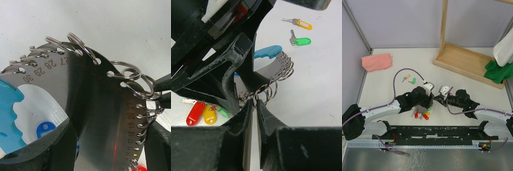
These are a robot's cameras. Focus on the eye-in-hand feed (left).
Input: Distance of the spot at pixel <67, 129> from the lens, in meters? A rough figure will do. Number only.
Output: 0.11
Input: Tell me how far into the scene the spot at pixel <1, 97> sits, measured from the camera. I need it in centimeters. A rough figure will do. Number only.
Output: 12
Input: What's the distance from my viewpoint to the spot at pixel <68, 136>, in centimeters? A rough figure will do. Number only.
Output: 11
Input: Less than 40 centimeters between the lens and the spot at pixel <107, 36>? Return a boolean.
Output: True
